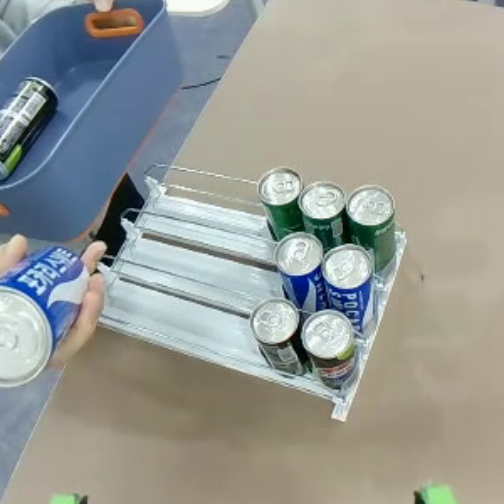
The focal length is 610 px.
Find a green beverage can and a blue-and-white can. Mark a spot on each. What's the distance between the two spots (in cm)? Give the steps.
Green beverage can: pixel (370, 209), depth ≈ 62.7 cm
Blue-and-white can: pixel (346, 266), depth ≈ 60.3 cm
Difference in the image plane ≈ 7.0 cm
Depth difference = 62.7 - 60.3 = 2.4 cm
Total distance = √(difference in the image plane² + depth difference²) = √(7.0² + 2.4²) = 7.4 cm
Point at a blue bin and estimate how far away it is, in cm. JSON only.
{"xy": [63, 173], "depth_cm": 53.6}
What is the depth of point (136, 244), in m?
0.84
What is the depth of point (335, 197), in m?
0.64
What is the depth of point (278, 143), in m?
0.87
